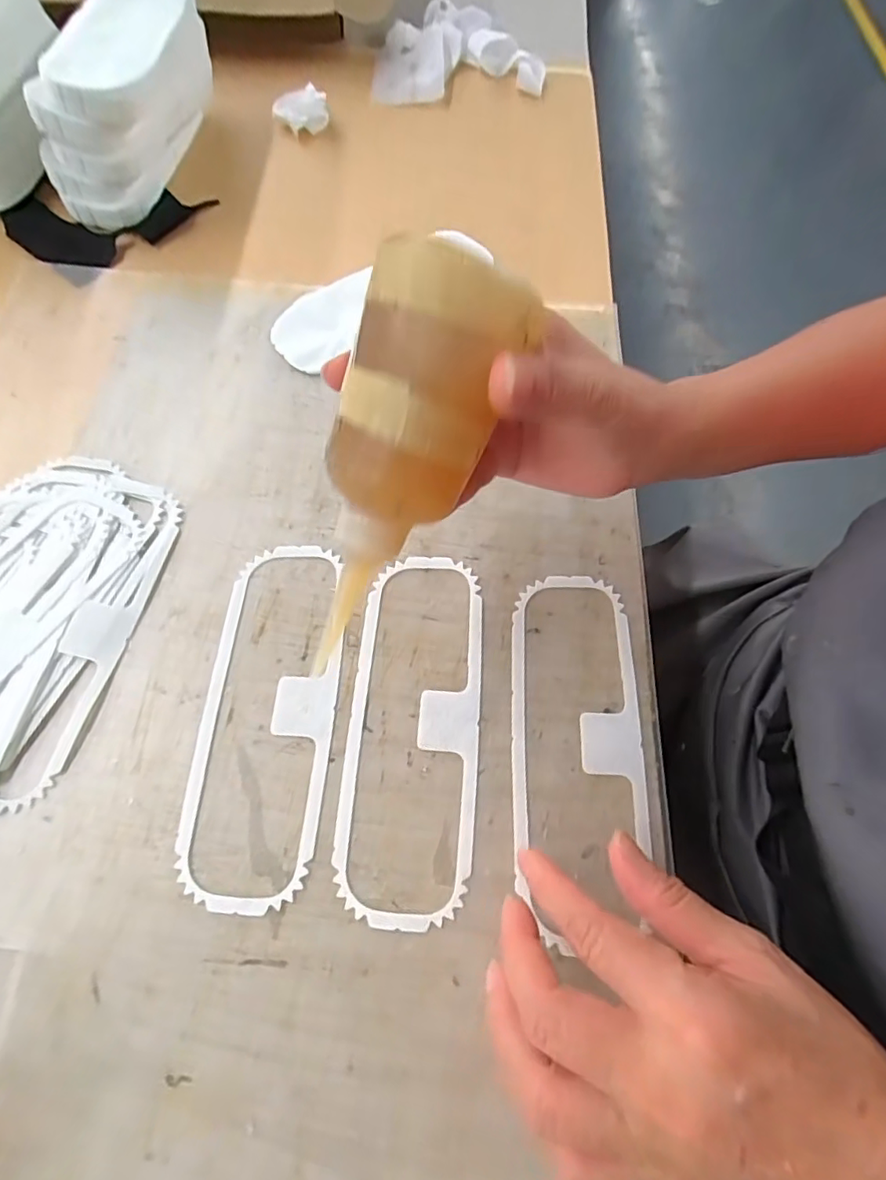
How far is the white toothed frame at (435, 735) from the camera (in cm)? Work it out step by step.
Edge pixels: (433, 557), (395, 931)
Physical size ~ 20.2 cm
Size in the image = sqrt((433 - 395)**2 + (931 - 557)**2) = 376 px
Focal length ~ 560 px
Depth = focal length * physical size / size in the image = 560 * 20.2 / 376 = 30.1 cm
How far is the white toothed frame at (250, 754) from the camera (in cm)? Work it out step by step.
Edge pixels: (294, 544), (233, 915)
Physical size ~ 20.2 cm
Size in the image = sqrt((294 - 233)**2 + (915 - 544)**2) = 376 px
Depth = focal length * physical size / size in the image = 560 * 20.2 / 376 = 30.1 cm
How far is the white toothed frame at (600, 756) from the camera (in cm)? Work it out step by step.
Edge pixels: (555, 576), (572, 957)
Physical size ~ 20.4 cm
Size in the image = sqrt((572 - 555)**2 + (957 - 576)**2) = 381 px
Depth = focal length * physical size / size in the image = 560 * 20.4 / 381 = 30.0 cm
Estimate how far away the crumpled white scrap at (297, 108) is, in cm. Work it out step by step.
Edge pixels: (271, 109), (329, 109)
Physical size ~ 5.2 cm
Size in the image = 329 - 271 = 58 px
Depth = focal length * physical size / size in the image = 560 * 5.2 / 58 = 50.2 cm
